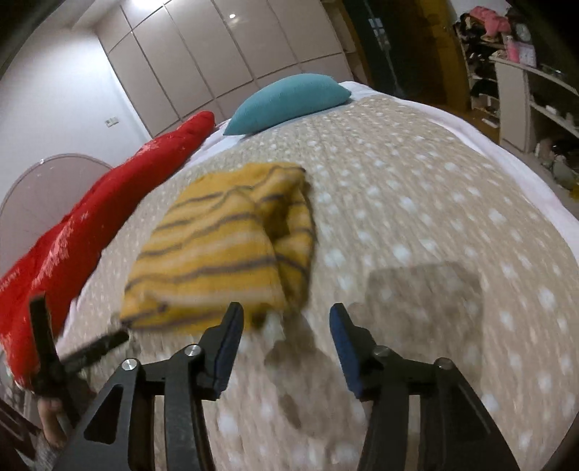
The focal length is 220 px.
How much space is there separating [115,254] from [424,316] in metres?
0.60

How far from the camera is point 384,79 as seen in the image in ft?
6.49

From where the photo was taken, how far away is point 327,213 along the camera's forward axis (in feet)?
0.75

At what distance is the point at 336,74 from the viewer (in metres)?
1.54

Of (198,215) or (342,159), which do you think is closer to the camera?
(198,215)

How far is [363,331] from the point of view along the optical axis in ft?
0.28

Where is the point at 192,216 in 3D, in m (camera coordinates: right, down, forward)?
(-0.106, -0.036, 0.235)

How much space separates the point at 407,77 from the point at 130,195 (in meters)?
3.20

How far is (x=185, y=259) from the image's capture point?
0.17 meters

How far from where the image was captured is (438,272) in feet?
0.43

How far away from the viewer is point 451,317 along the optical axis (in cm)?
10.8

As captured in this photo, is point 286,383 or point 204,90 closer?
point 286,383

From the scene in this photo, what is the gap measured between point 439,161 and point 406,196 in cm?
8.8

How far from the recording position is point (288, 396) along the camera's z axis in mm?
119

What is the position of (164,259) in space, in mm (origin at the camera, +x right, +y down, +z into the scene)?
(-118, 10, 193)

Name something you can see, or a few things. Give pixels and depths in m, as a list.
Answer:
- teal pillow [286, 101]: 0.582 m

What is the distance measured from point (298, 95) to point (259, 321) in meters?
0.67

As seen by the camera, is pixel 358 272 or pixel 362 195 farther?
pixel 362 195
